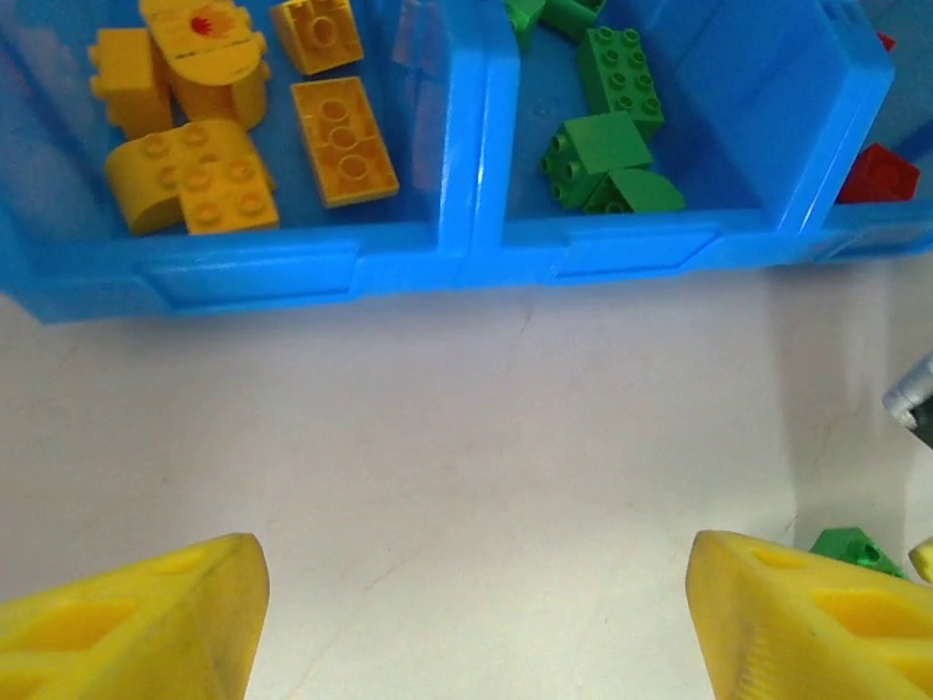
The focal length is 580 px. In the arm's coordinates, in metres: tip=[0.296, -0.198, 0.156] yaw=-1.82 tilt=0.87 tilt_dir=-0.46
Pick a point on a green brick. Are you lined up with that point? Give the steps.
Green brick: pixel (847, 546)
Going straight down, the gripper lands at: (388, 579)
Offset right in the image: about 0.194 m
Offset up in the image: about 0.012 m
Image right, in the arm's axes = (cos(yaw), sin(yaw)) = (cos(-1.82), sin(-1.82)) = (-0.247, -0.969)
Image up, in the arm's axes = (-sin(yaw), cos(yaw)) = (0.969, -0.247)
Move = offset right * image right + offset up * image up = 0.194 * (-0.247, -0.969) + 0.012 * (0.969, -0.247) = (-0.036, -0.191) m
Target = tip + move = (0.296, -0.198) + (-0.036, -0.191) = (0.260, -0.389) m
Length of the move = sqrt((-0.036)^2 + (-0.191)^2) = 0.194 m
Lined up (within 0.02 m)? 0.194 >= 0.02, so no
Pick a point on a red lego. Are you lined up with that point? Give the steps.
Red lego: pixel (882, 175)
Going straight down, the gripper lands at: (388, 579)
Offset right in the image: about 0.268 m
Offset up in the image: about 0.213 m
Image right, in the arm's axes = (cos(yaw), sin(yaw)) = (cos(-1.82), sin(-1.82)) = (-0.247, -0.969)
Image up, in the arm's axes = (-sin(yaw), cos(yaw)) = (0.969, -0.247)
Move = offset right * image right + offset up * image up = 0.268 * (-0.247, -0.969) + 0.213 * (0.969, -0.247) = (0.140, -0.312) m
Target = tip + move = (0.296, -0.198) + (0.140, -0.312) = (0.436, -0.510) m
Length of the move = sqrt(0.140^2 + (-0.312)^2) = 0.342 m
Lined up (within 0.02 m)? 0.342 >= 0.02, so no
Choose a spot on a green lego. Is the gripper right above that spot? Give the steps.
Green lego: pixel (617, 79)
Going straight down, the gripper lands at: (388, 579)
Offset right in the image: about 0.108 m
Offset up in the image: about 0.250 m
Image right, in the arm's axes = (cos(yaw), sin(yaw)) = (cos(-1.82), sin(-1.82)) = (-0.247, -0.969)
Image up, in the arm's axes = (-sin(yaw), cos(yaw)) = (0.969, -0.247)
Move = offset right * image right + offset up * image up = 0.108 * (-0.247, -0.969) + 0.250 * (0.969, -0.247) = (0.216, -0.166) m
Target = tip + move = (0.296, -0.198) + (0.216, -0.166) = (0.512, -0.364) m
Length of the move = sqrt(0.216^2 + (-0.166)^2) = 0.272 m
Lined up (within 0.02 m)? 0.272 >= 0.02, so no
